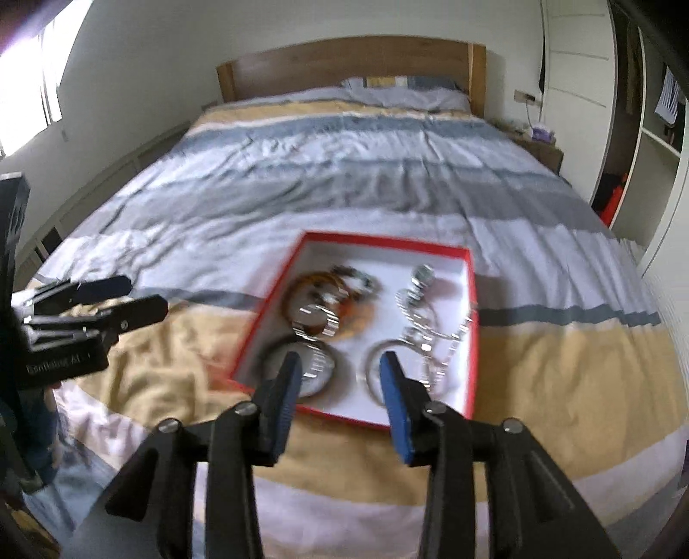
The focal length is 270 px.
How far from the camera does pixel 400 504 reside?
0.470 ft

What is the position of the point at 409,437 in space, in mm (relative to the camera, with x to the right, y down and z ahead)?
(21, 45, 70)

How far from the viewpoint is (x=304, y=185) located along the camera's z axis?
19.66 inches

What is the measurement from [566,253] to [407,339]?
296mm

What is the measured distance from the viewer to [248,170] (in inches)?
24.14

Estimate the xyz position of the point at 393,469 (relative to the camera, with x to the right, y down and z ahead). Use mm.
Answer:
(41, 140, 168)

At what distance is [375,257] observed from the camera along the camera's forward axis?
0.32m

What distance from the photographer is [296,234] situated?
38.4 cm

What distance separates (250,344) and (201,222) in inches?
13.05

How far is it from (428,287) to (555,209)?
36.5cm

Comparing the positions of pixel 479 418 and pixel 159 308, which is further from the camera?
pixel 479 418

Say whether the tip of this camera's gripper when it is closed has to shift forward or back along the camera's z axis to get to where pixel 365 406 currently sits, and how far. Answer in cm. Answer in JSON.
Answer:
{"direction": "forward", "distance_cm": 8.4}

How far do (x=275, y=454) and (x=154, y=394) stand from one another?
247 millimetres

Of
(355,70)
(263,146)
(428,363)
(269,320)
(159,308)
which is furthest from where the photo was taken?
(355,70)

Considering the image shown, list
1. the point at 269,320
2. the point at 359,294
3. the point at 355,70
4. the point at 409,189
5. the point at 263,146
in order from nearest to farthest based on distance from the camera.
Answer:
the point at 269,320 < the point at 359,294 < the point at 409,189 < the point at 263,146 < the point at 355,70

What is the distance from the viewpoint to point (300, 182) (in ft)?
1.68

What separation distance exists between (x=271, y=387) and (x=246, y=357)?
6.17 inches

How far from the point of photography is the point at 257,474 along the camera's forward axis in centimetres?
16.9

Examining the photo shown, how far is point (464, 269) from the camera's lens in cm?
28.2

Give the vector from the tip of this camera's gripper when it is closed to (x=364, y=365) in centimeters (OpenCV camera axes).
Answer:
(2.1, 3.4, 10.9)

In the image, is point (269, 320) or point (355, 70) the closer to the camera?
point (269, 320)

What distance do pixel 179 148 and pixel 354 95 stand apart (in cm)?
98.3

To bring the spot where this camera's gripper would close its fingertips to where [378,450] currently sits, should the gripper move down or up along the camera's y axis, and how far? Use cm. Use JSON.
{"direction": "down", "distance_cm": 9.1}

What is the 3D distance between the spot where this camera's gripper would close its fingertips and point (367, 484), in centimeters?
11.6

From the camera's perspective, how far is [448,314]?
0.859 ft

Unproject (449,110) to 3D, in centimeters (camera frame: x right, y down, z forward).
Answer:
(57.5, -95.0, 107.0)
